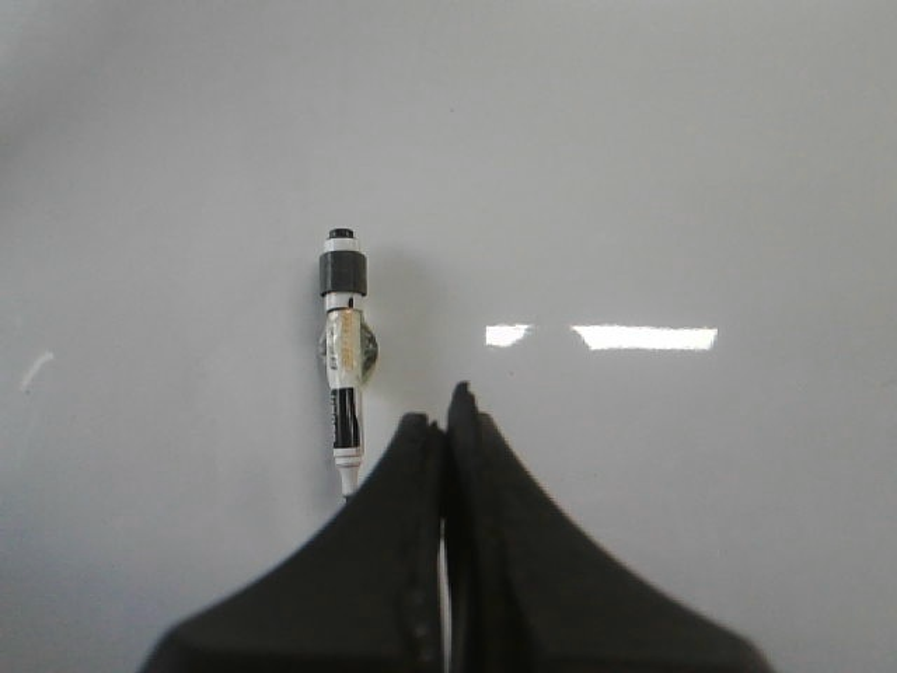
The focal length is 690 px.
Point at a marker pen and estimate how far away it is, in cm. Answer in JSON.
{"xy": [344, 359], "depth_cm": 34.4}
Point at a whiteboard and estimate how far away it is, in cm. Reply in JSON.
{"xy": [700, 170], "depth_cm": 38.9}
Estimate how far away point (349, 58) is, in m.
0.408
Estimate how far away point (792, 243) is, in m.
0.378
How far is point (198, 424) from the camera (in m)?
0.359
